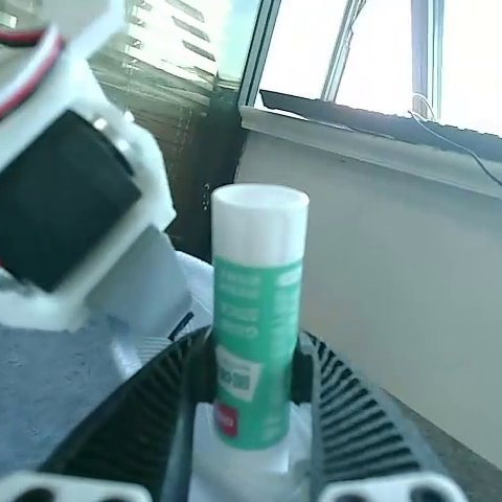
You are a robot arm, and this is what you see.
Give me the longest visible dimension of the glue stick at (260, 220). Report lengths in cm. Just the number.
6.8
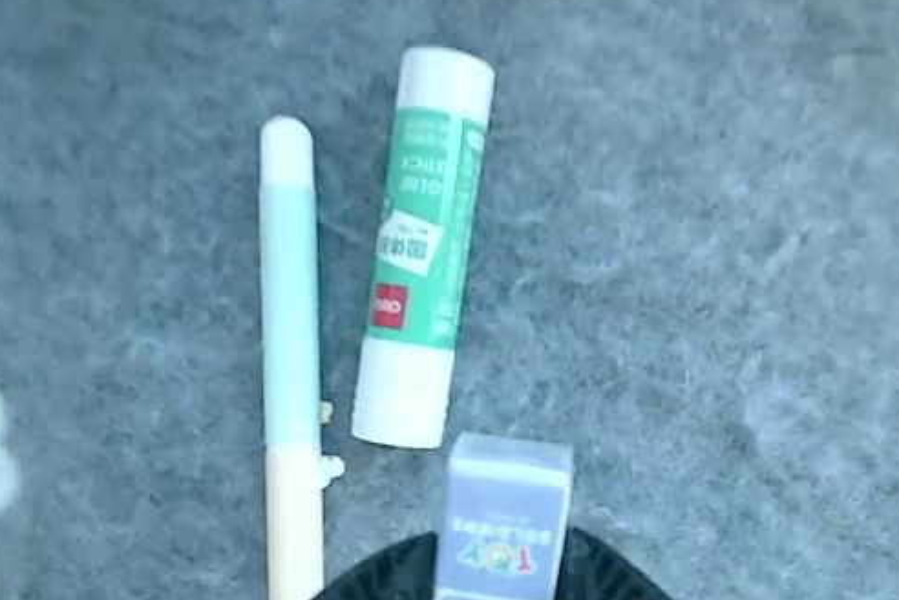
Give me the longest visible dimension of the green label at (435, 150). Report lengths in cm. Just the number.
4.7
